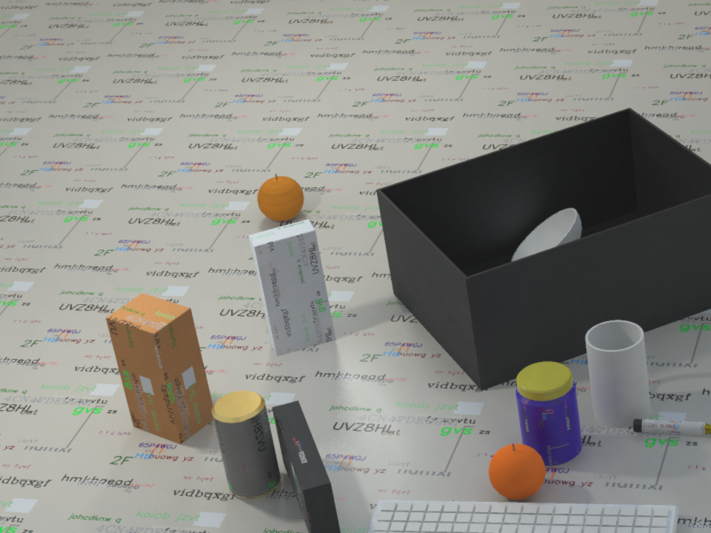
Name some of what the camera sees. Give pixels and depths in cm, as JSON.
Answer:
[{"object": "can", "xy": [246, 444], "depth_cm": 232.9}]

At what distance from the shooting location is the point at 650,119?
310.8cm

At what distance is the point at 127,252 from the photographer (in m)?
2.99

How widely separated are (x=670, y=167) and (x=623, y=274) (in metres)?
0.26

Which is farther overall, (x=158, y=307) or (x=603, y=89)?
(x=603, y=89)

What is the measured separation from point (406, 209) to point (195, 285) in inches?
14.52

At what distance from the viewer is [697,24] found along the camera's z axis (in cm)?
340.6

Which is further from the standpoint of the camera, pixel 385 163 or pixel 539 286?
pixel 385 163

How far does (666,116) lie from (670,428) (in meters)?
0.89

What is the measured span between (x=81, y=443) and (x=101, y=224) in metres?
0.62

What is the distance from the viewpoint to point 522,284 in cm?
245.6

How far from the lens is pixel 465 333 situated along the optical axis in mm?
2490

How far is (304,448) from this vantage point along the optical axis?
229.5 centimetres

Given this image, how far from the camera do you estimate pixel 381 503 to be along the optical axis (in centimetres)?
230.0

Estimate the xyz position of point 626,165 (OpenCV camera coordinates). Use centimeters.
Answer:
(39.6, -14.8, 280.6)

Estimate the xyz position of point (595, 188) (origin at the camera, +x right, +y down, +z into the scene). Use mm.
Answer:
(350, -114, 2802)

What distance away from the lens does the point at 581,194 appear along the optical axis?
2797 mm

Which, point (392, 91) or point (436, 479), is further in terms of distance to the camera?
point (392, 91)
